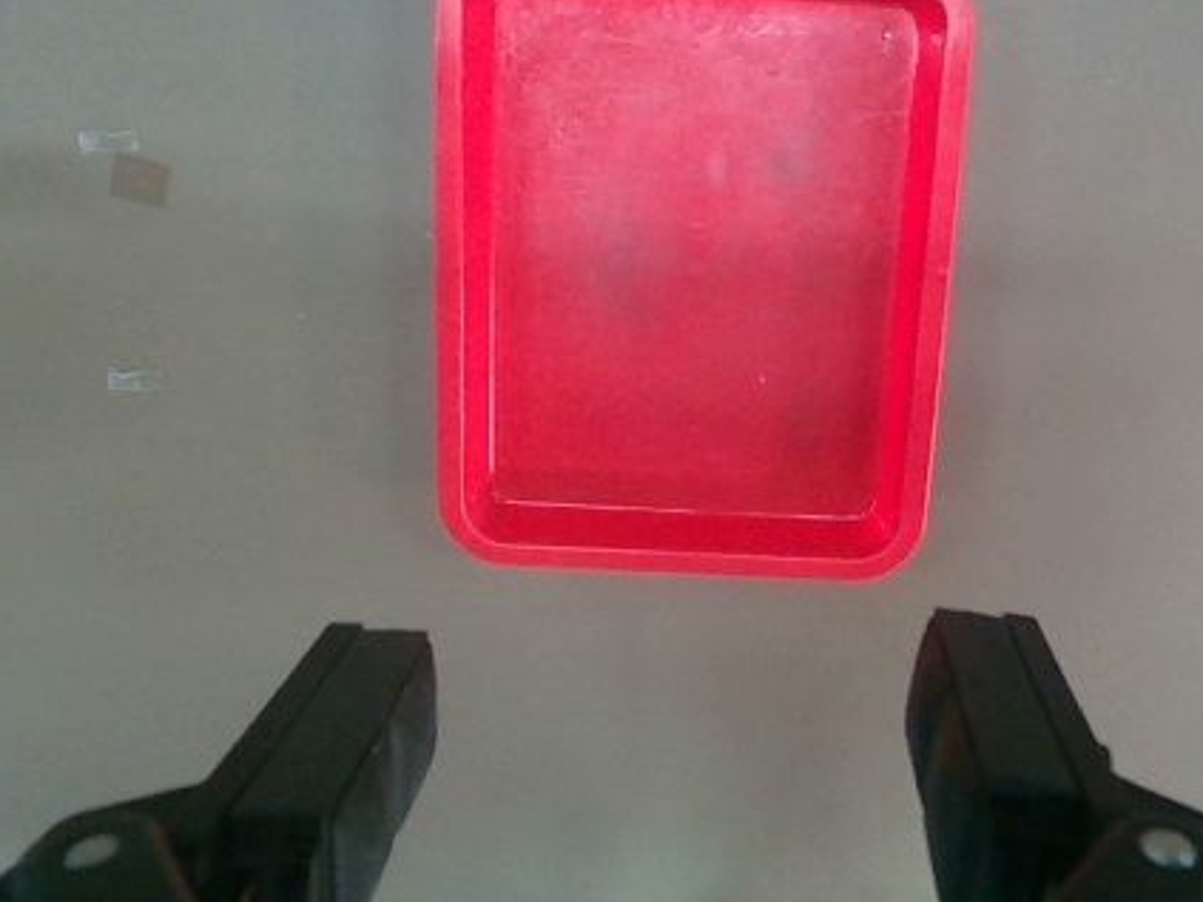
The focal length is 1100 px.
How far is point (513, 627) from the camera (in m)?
0.639
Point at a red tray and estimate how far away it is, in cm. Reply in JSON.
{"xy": [698, 138], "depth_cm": 57.8}
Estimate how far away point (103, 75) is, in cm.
56.7
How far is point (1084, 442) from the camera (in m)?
0.620
